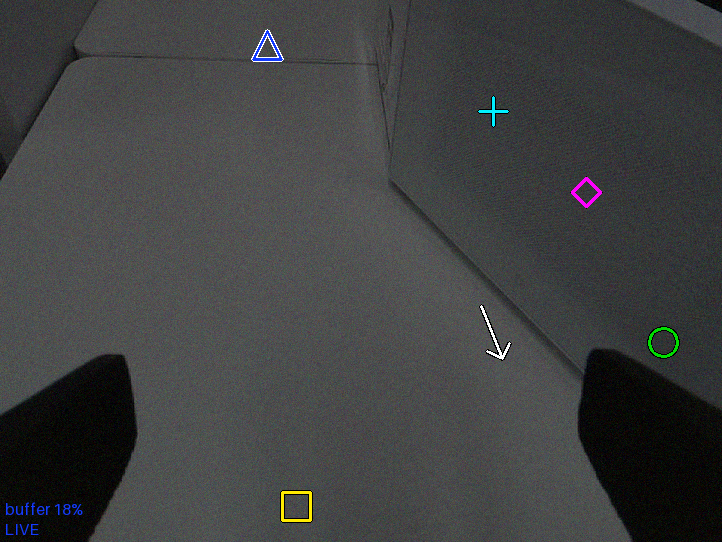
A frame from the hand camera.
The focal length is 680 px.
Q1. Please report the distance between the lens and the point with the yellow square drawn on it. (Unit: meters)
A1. 0.286 m

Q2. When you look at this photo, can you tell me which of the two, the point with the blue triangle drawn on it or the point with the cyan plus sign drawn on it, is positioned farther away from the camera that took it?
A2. The point with the blue triangle drawn on it

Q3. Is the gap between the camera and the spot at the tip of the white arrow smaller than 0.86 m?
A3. Yes

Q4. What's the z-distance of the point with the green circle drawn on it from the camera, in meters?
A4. 0.294 m

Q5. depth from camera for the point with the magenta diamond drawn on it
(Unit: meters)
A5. 0.302 m

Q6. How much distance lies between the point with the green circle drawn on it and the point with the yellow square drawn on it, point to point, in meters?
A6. 0.170 m

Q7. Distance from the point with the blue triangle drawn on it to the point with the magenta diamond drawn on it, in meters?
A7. 0.352 m

